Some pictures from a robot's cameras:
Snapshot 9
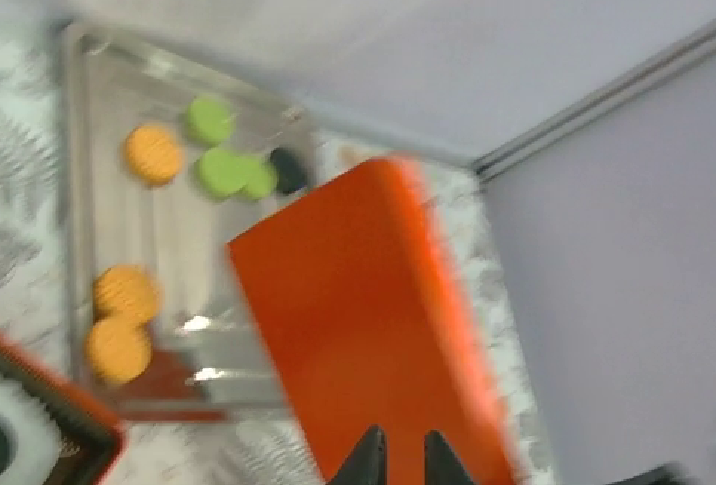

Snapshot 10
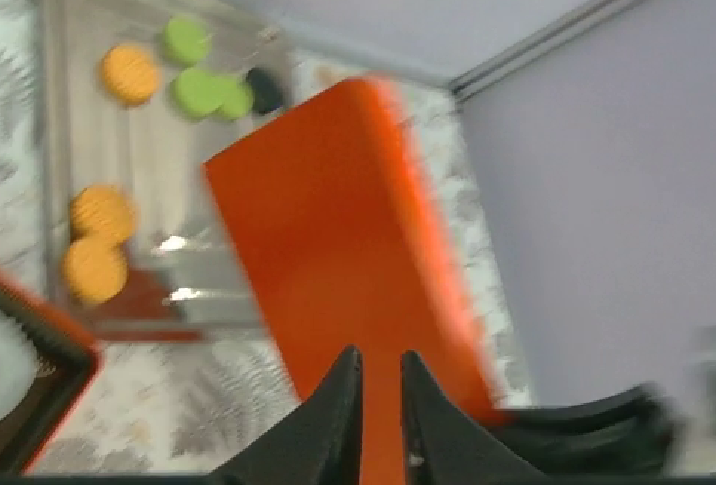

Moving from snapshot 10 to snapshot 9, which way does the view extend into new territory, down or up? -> up
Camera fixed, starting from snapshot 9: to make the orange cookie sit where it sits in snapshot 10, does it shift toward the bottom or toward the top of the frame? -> toward the top
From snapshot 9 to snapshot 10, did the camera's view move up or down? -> down
